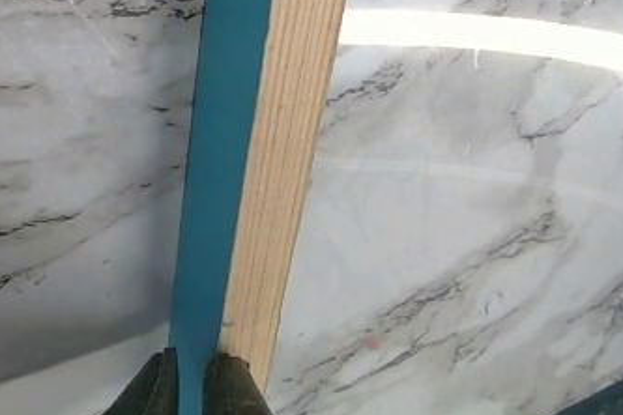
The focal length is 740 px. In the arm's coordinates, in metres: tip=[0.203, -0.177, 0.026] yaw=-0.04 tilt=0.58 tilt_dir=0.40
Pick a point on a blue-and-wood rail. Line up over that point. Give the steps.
Blue-and-wood rail: pixel (307, 49)
Where the gripper would land: (160, 329)
Offset right in the picture ~ 0.020 m
Offset up in the picture ~ 0.064 m
Picture right, in the arm's axes = (cos(yaw), sin(yaw)) = (cos(-0.04), sin(-0.04)) = (0.999, -0.040)
Picture up, in the arm's axes = (-sin(yaw), cos(yaw)) = (0.040, 0.999)
Move = offset right * picture right + offset up * picture up = 0.020 * (0.999, -0.040) + 0.064 * (0.040, 0.999) = (0.023, 0.063) m
Goal = tip + move = (0.203, -0.177) + (0.023, 0.063) = (0.226, -0.114) m
Length of the move = sqrt(0.023**2 + 0.063**2) = 0.067 m
Lined up already (within 0.02 m)? 0.067 >= 0.02, so no
